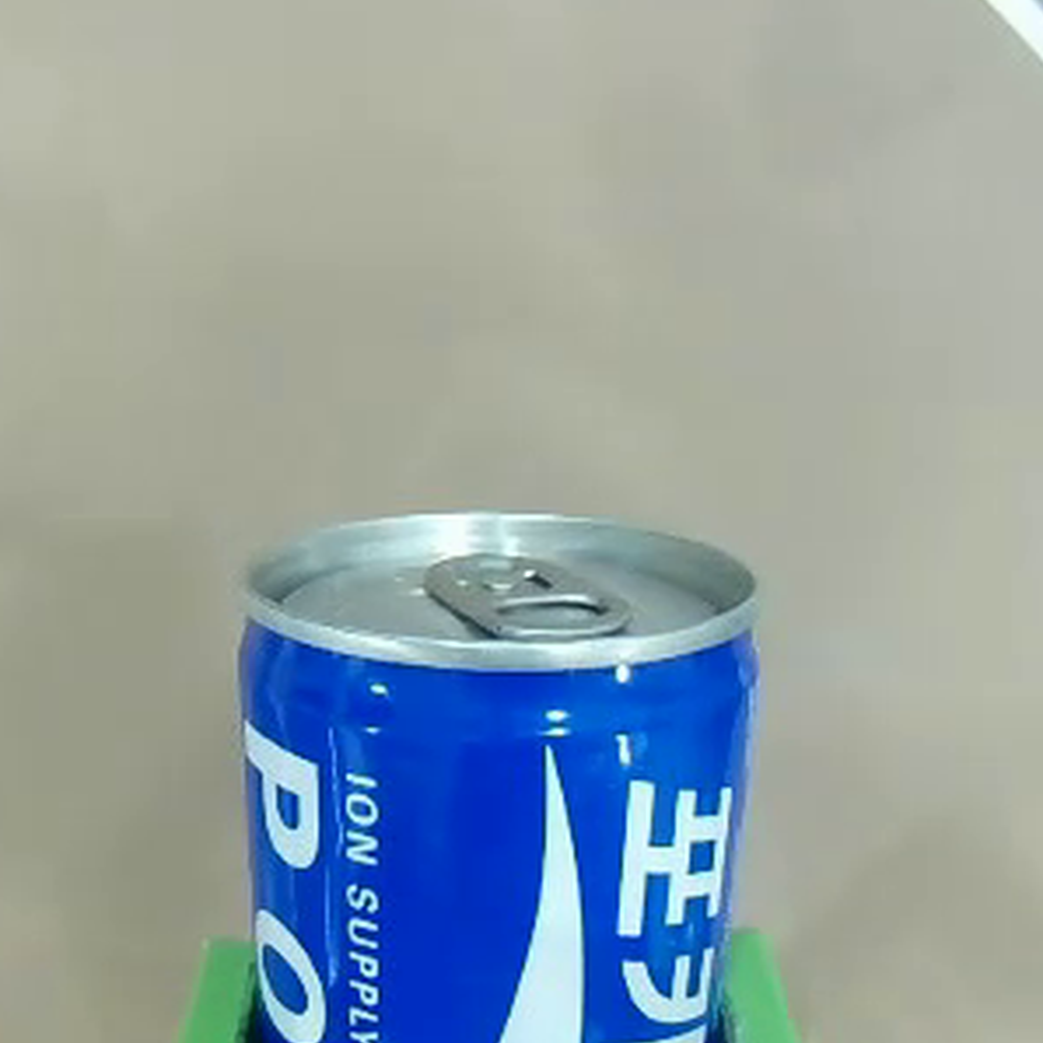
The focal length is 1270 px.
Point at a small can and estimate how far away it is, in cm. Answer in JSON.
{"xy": [491, 705], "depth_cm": 10.3}
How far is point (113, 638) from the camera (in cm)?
43.8
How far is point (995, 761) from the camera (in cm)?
43.0
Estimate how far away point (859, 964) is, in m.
0.46
